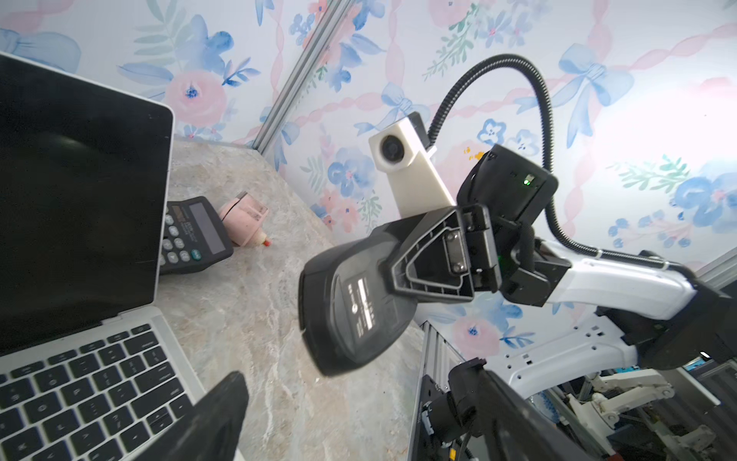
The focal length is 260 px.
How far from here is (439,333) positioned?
759mm

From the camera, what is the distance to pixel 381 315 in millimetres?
140

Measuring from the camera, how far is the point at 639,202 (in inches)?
21.80

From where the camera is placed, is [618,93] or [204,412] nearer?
[204,412]

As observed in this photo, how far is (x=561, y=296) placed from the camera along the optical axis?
1.002 ft

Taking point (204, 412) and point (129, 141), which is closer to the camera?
point (204, 412)

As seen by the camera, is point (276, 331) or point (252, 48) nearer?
point (276, 331)

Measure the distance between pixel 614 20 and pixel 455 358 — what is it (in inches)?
30.88

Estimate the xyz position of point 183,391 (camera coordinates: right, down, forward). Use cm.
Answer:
(-18.7, 15.2, 26.7)

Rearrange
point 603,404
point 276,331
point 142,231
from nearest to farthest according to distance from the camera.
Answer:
point 142,231, point 276,331, point 603,404

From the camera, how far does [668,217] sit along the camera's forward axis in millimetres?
544

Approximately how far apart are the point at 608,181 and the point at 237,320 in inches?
30.46

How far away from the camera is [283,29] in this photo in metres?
0.622

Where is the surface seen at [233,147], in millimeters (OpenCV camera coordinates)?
(-355, -222, 703)

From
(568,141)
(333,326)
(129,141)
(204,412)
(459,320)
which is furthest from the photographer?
(459,320)

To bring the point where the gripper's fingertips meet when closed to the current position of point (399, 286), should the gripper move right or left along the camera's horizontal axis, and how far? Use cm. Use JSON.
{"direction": "right", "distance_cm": 2.2}

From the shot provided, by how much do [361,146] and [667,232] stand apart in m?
0.717

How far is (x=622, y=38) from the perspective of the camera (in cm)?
50.9

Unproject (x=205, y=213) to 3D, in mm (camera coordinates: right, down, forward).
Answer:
(-251, -31, 410)

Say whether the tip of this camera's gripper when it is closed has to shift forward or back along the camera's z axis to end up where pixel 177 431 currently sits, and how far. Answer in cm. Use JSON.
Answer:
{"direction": "back", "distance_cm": 3.0}

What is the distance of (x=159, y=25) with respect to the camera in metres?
0.430

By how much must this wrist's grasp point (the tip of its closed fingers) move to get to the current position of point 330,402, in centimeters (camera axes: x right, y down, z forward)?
(-4.8, 18.1, 28.4)

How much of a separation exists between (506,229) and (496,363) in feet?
0.876

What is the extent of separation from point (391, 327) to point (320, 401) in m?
0.295

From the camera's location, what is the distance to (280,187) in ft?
2.353

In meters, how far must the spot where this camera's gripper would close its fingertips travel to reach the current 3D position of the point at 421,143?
0.168

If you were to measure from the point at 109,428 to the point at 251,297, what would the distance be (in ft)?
0.672
